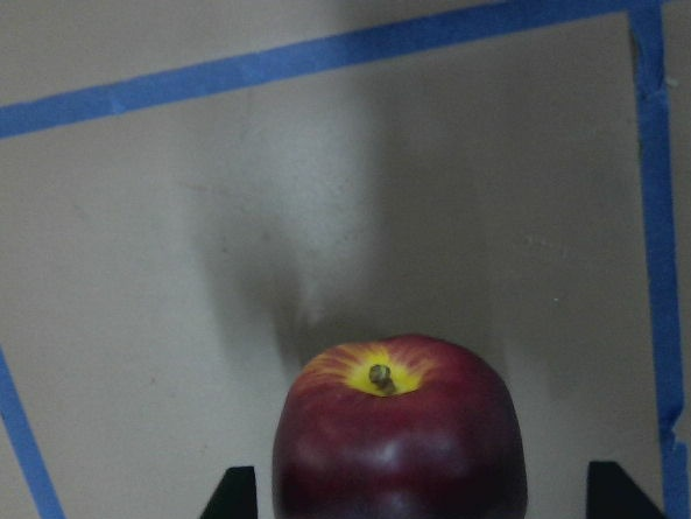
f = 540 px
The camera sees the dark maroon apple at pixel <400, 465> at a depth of 5 in.
